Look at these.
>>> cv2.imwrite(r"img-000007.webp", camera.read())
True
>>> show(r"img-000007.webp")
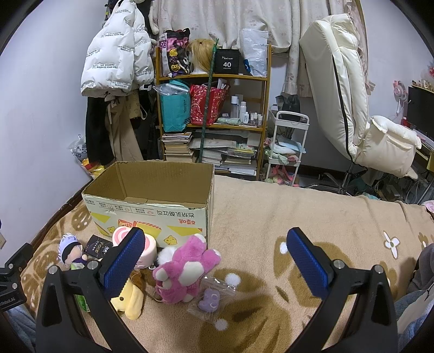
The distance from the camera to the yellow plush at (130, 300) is 6.9 in.
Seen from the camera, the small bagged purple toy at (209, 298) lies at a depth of 8.3 in.
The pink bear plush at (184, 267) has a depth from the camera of 8.2 in.
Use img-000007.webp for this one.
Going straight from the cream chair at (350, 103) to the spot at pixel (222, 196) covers 26.7 in.
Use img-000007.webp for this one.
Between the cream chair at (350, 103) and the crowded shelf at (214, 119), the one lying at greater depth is the crowded shelf.
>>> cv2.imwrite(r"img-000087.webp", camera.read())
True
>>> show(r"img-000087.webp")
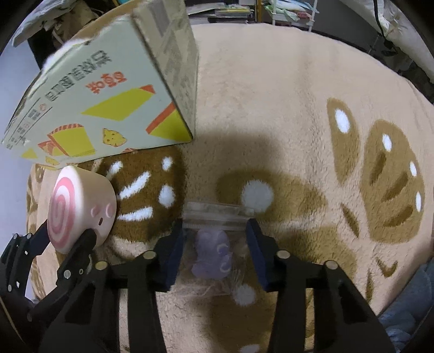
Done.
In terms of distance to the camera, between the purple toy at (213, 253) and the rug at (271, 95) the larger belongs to the rug.
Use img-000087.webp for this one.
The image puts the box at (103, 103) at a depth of 3.0 in.
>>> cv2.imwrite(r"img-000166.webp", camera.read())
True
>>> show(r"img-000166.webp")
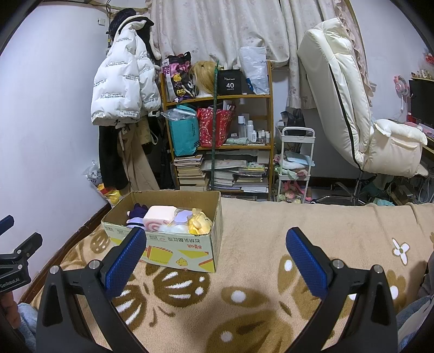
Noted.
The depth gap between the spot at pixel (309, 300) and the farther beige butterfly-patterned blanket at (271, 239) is 6.1 in.
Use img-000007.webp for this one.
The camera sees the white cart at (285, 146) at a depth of 35.5 in.
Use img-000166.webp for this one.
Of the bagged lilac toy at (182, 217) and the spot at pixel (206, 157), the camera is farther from the spot at pixel (206, 157).
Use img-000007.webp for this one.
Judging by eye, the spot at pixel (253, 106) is 43.5 in from the camera.
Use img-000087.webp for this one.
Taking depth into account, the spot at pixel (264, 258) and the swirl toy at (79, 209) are 5.0 in apart.
